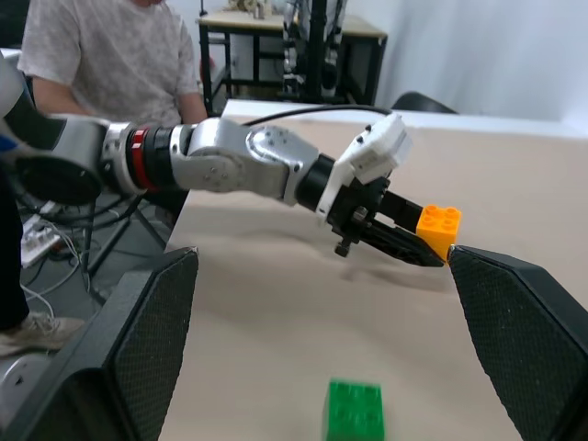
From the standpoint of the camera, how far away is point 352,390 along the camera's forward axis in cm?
20.2

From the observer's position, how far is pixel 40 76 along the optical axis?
88.5 centimetres

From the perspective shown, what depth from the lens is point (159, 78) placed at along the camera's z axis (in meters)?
1.051

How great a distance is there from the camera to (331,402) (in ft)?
0.649

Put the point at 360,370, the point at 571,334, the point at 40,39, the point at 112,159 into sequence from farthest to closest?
the point at 40,39 → the point at 112,159 → the point at 360,370 → the point at 571,334

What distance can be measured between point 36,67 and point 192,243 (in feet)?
2.736

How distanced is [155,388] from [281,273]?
26.7 centimetres

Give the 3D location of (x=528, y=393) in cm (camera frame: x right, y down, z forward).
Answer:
(4.7, 3.4, 7.0)

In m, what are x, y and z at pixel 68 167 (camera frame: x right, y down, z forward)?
(-0.188, -0.045, 0.306)

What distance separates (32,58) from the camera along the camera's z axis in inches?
34.41

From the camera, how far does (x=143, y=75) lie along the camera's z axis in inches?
40.09

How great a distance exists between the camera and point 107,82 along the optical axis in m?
0.970

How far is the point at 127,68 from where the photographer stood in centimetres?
97.7

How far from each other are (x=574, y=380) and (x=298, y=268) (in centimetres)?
28.5

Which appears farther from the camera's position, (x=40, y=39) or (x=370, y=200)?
(x=40, y=39)

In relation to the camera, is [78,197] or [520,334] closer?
[520,334]

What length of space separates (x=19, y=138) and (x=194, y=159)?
13.5cm

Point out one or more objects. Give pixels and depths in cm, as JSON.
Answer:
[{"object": "green cube", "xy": [355, 412], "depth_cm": 19.5}, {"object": "person", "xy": [118, 56], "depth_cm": 95.2}, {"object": "orange-yellow cube", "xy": [439, 227], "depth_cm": 32.1}]
